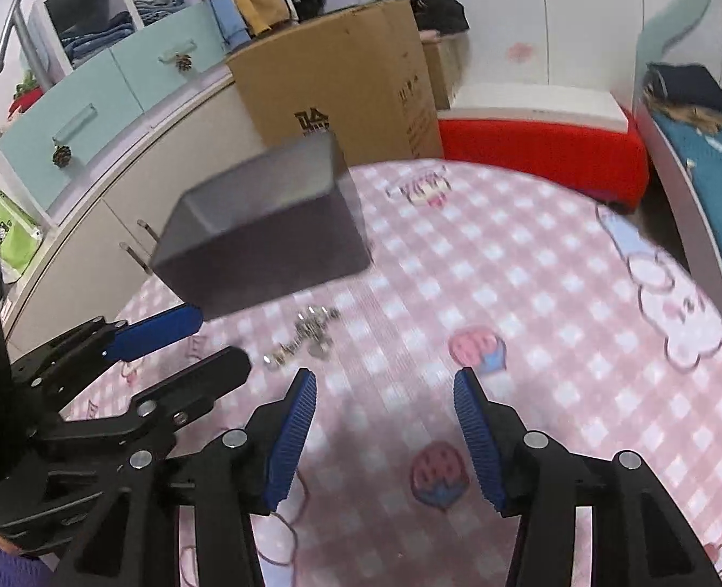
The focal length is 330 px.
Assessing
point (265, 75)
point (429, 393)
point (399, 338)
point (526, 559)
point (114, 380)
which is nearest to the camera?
point (526, 559)

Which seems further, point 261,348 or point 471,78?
point 471,78

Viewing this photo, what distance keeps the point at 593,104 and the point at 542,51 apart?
0.30 metres

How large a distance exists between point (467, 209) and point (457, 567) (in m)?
0.22

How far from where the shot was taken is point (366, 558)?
0.12 metres

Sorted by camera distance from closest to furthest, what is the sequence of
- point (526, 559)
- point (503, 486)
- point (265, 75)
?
point (526, 559) < point (503, 486) < point (265, 75)

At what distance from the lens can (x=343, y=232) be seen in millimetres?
196

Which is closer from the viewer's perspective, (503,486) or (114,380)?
(503,486)

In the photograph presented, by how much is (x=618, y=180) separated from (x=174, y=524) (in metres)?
1.32

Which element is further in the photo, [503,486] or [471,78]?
[471,78]

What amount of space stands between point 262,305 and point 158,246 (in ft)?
0.30

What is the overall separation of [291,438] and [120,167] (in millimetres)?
800

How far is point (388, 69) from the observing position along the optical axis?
64.9cm

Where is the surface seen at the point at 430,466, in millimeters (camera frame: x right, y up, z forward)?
(31, -80, 138)

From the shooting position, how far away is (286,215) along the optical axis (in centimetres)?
18.1

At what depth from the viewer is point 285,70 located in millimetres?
687

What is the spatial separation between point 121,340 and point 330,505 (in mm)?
136

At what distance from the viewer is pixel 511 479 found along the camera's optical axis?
0.07 metres

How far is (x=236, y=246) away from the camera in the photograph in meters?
0.19

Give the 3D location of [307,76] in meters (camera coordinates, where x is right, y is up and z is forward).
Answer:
(-0.141, 0.527, 0.687)

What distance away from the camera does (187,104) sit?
0.72 metres

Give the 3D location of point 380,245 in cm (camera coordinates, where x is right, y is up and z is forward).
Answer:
(1.4, 3.4, 23.4)

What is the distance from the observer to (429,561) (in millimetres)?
110
